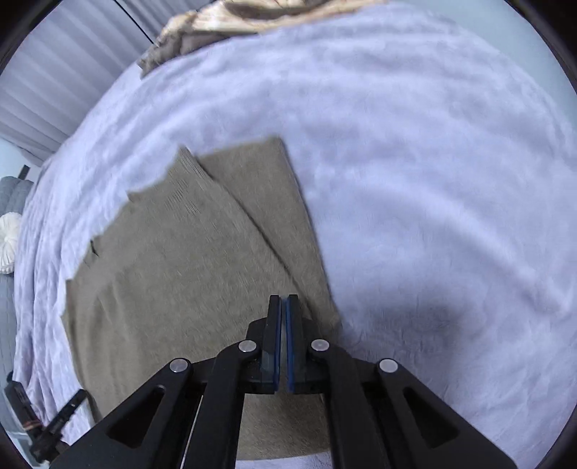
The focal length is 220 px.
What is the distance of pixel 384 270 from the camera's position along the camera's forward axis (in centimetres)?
11.6

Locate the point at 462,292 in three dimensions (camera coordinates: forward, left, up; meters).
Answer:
(0.093, -0.101, -0.026)

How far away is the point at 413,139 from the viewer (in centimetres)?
12.2

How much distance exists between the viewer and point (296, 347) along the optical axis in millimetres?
79

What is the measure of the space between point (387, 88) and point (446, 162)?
0.277 ft

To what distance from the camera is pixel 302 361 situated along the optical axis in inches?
2.85

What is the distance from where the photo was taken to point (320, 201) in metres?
0.142

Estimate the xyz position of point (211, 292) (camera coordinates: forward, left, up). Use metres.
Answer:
(0.143, 0.049, -0.032)

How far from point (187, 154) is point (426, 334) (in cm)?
24.2

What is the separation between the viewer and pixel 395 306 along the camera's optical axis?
0.358 ft

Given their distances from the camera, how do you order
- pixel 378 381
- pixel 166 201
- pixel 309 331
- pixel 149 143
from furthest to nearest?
pixel 149 143 → pixel 166 201 → pixel 309 331 → pixel 378 381

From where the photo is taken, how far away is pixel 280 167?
0.521 ft

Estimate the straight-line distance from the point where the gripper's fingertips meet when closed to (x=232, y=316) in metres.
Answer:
0.035

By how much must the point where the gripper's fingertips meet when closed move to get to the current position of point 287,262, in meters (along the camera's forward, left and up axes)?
(0.011, -0.001, 0.026)

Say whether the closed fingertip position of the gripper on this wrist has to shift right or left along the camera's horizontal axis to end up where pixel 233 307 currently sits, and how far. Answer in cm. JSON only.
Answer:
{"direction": "left", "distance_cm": 3.3}

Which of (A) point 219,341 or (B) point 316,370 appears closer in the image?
(B) point 316,370

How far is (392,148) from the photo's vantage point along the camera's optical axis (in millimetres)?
128

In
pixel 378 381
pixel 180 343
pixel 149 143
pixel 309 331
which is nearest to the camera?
pixel 378 381

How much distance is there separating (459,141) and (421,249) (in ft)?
0.295

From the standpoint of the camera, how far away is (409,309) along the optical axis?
0.346ft

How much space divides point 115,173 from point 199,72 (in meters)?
0.203

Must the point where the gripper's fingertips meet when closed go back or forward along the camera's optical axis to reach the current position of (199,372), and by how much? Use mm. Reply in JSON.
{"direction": "back", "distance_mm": 62}

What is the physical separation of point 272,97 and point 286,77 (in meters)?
0.034

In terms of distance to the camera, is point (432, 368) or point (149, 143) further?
point (149, 143)

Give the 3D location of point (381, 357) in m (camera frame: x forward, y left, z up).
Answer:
(0.106, -0.056, -0.063)

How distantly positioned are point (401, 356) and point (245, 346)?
8.8 centimetres
